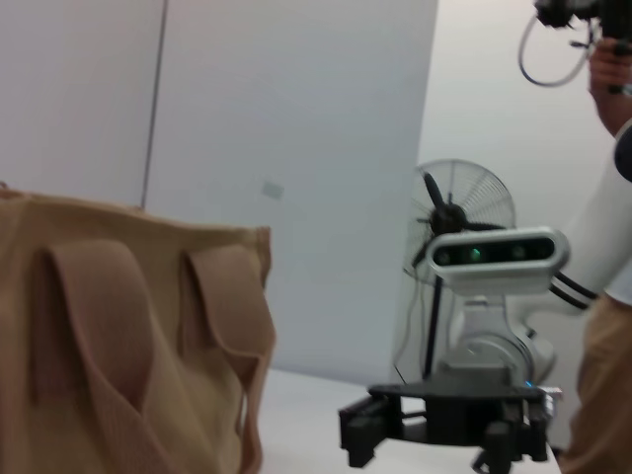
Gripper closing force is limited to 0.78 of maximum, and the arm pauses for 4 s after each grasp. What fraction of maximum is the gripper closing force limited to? 0.78 of maximum
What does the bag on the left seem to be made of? It seems to be made of a thick fabric such as canvas.
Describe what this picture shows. A tan bag with wide straps stands on the left, with a robot arm carrying a camera and a dark gripper on the right, a fan behind it, and part of a person at the right edge.
What's the depth to the pedestal fan at (463, 202)? A rough figure will do. Don't use digits. Two hundred forty-nine centimetres
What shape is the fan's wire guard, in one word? Round
I need the actual distance from pixel (180, 66) to pixel (580, 167), not the on-screen one. A rough figure will do. Don't use digits. One hundred ninety-three centimetres
How far is it from the pedestal fan at (463, 202) over to pixel (77, 179)? A rough figure will do. Don't use digits. One hundred ninety-eight centimetres
